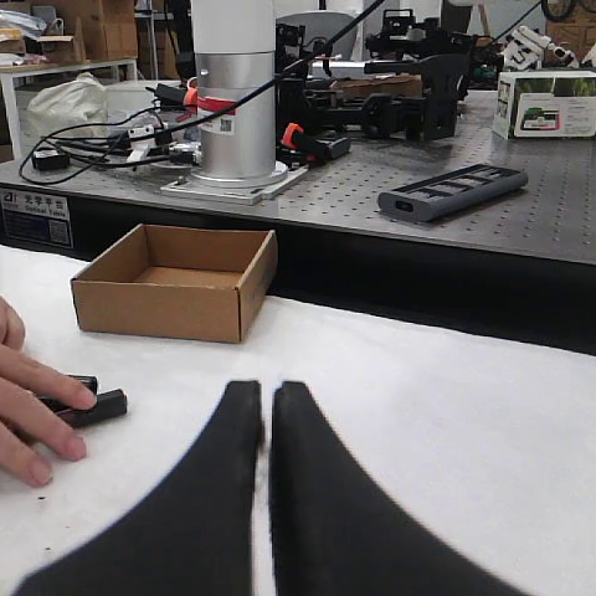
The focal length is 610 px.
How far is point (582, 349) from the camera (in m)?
0.543
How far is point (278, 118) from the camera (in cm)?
89.5
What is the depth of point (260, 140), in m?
0.707
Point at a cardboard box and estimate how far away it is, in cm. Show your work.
Pixel: (543, 104)
Endpoints: (551, 71), (551, 137)
Size in the image = 137 - 71 = 66 px
Actual size ≈ 9.3 cm
Depth = focal length * actual size / size in the image = 610 * 9.3 / 66 = 86.0 cm
